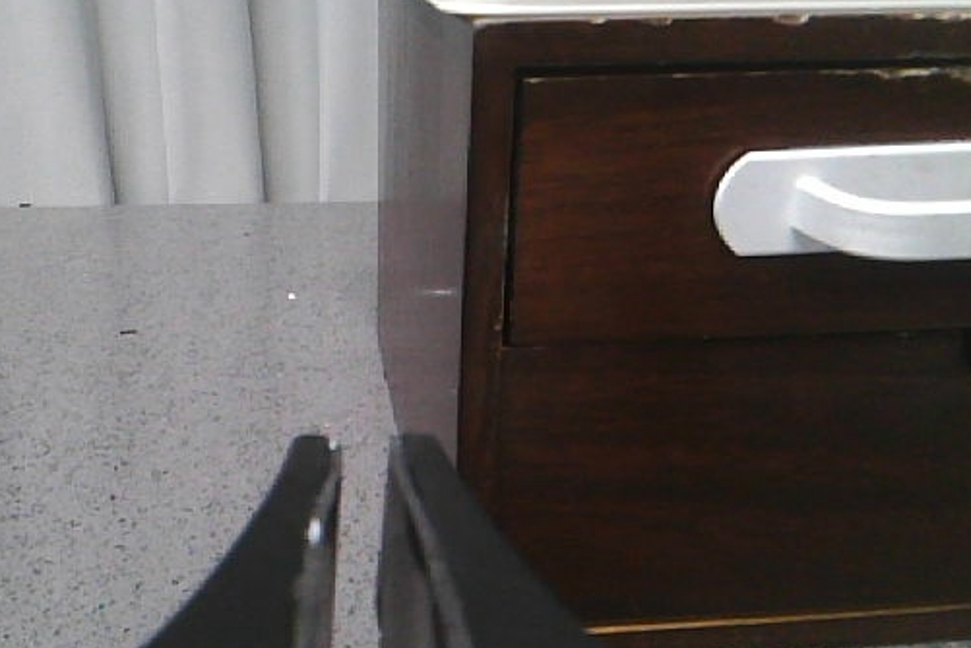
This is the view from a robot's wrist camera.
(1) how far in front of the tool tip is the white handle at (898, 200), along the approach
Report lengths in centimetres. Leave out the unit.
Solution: 14.0
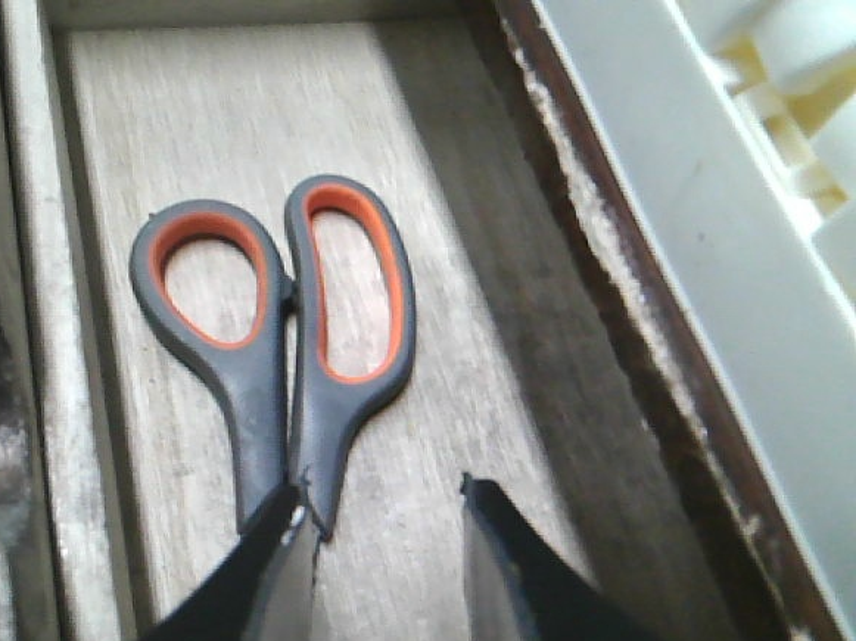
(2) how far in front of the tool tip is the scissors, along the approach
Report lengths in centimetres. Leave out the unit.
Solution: 7.4
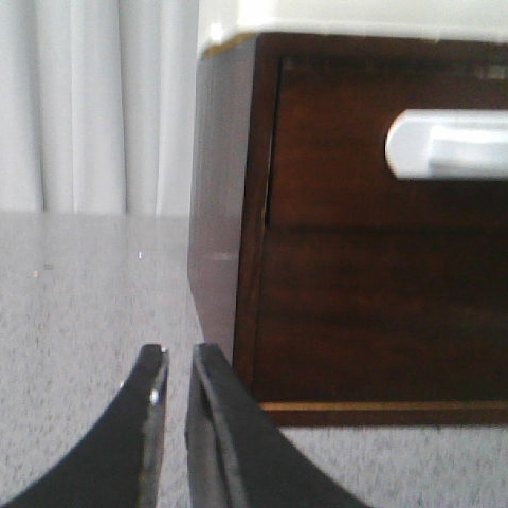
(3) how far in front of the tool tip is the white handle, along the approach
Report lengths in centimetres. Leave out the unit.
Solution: 15.3
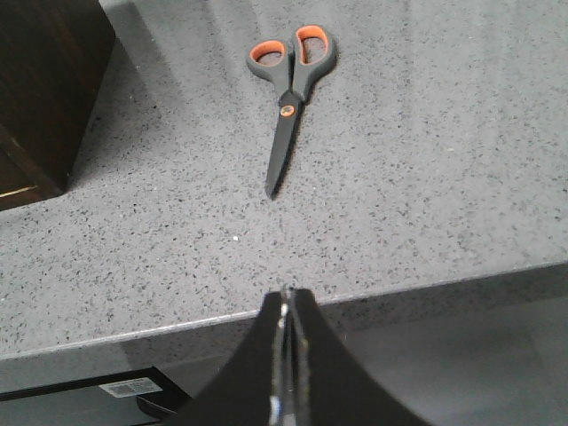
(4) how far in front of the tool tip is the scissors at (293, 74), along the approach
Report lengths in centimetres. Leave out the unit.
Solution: 27.6
